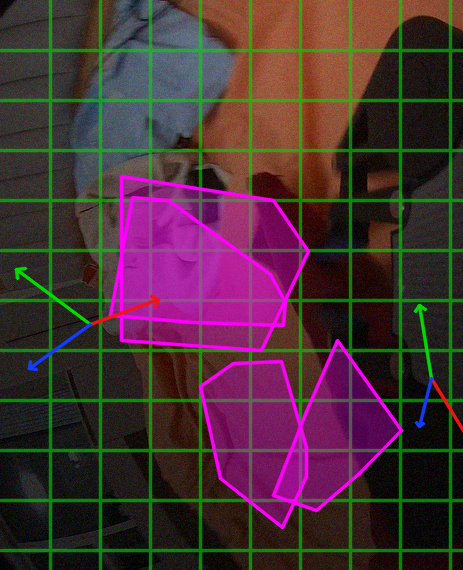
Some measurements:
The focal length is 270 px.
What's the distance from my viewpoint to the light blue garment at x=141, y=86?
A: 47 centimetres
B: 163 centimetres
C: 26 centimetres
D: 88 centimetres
C

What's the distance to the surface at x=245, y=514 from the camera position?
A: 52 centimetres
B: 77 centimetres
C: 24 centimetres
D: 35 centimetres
A

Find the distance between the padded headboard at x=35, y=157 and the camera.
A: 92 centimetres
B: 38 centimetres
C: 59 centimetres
C

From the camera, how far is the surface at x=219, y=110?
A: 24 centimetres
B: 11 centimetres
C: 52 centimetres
A

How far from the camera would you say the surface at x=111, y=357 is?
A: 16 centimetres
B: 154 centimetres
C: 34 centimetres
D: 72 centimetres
B

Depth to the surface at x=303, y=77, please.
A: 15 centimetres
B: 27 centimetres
A

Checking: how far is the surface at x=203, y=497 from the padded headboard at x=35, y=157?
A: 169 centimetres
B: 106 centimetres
B

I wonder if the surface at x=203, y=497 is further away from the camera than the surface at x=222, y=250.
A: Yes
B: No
A

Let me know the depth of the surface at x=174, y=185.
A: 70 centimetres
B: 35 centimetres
B

